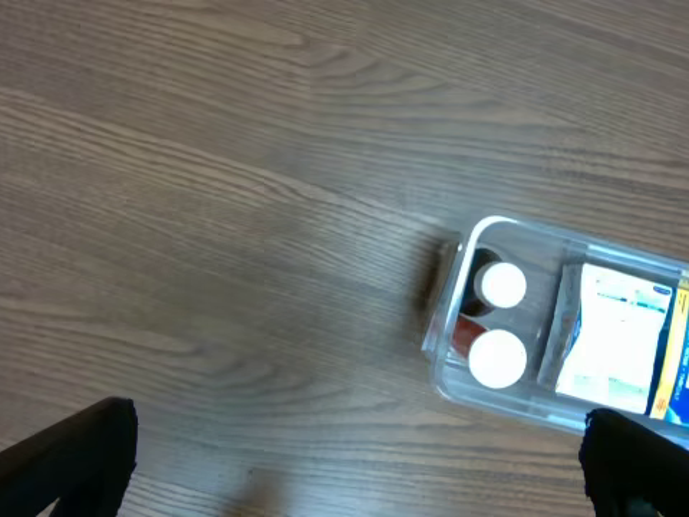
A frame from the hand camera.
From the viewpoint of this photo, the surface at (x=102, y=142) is 400 mm away.
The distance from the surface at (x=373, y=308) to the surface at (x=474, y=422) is 138 mm.
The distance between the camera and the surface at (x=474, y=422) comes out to 414 mm.
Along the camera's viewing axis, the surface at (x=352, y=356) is 409 mm out.
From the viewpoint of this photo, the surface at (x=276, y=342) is 406 mm away.
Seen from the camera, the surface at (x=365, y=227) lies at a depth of 409 mm.
